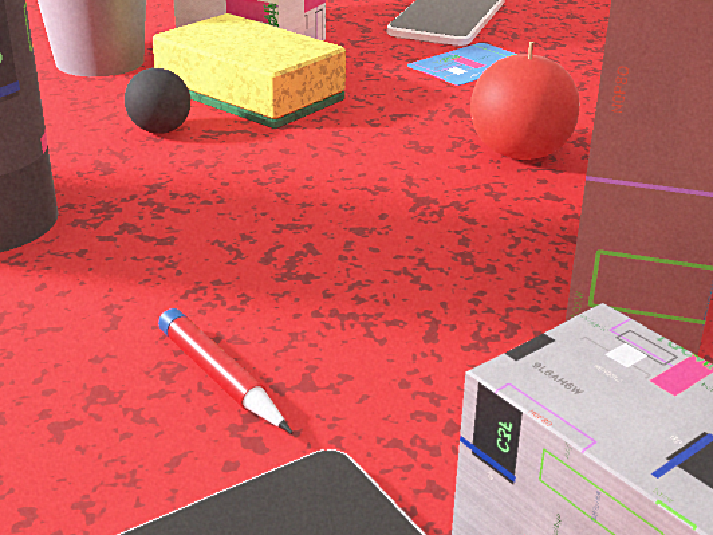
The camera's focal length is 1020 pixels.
The phone at column 446, row 15 sits 840mm from the camera.
Comparing the card at column 461, row 63 with the ball at column 157, row 101, the object at greater depth is the card.
The depth of the point at column 625, row 298 is 434mm.
Comparing how far the sponge at column 253, row 69 and the point at column 279, row 215 are from the camera, the nearer is the point at column 279, row 215.
In the depth comparison of the point at column 448, row 475 and the point at column 418, row 354, the closer one is the point at column 448, row 475.
